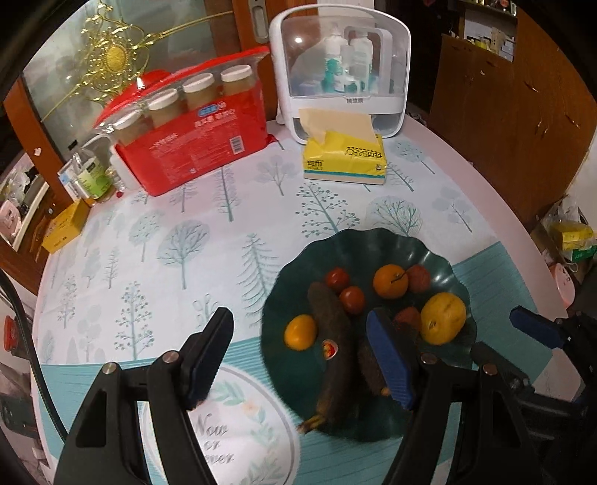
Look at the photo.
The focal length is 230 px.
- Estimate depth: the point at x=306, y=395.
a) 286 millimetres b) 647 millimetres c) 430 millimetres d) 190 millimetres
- d)
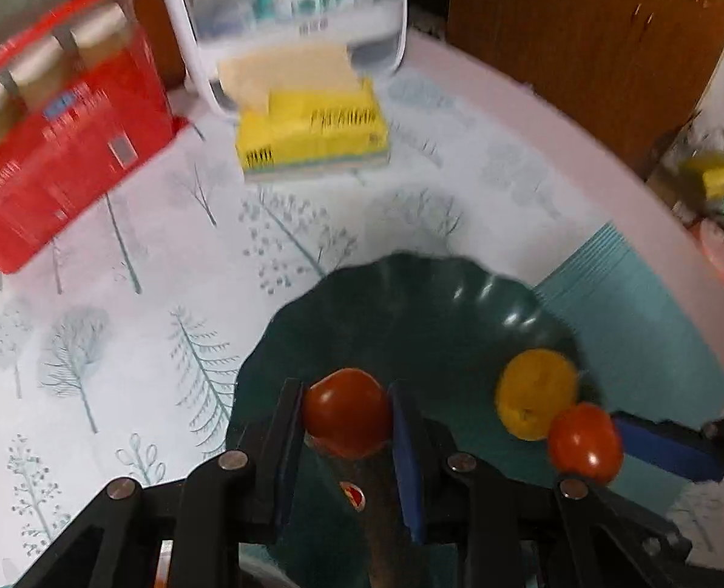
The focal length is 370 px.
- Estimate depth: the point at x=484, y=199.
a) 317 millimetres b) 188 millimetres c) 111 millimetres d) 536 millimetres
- a)
